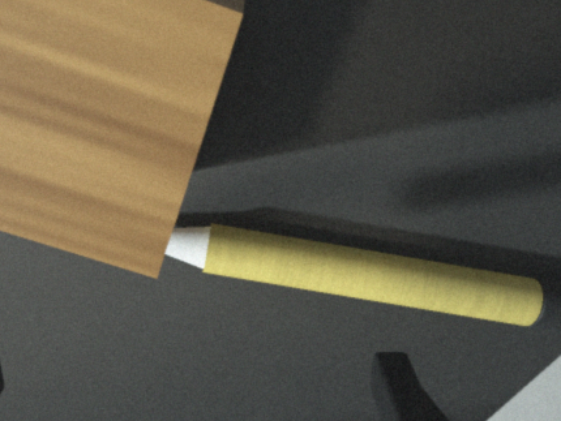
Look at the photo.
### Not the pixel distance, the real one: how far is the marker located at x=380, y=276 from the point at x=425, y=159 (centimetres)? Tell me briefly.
3.4 cm or so.

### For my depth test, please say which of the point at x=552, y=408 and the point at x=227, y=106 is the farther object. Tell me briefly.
Probably the point at x=552, y=408.

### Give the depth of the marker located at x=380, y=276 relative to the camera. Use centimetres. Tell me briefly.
About 16.5 cm from the camera.

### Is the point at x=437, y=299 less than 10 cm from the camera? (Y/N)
N

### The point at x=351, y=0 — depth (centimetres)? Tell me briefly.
About 15.1 cm from the camera.

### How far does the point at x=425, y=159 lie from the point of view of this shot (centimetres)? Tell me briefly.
About 16.7 cm from the camera.

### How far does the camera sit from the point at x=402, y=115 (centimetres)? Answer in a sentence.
I'd estimate 16.2 cm.

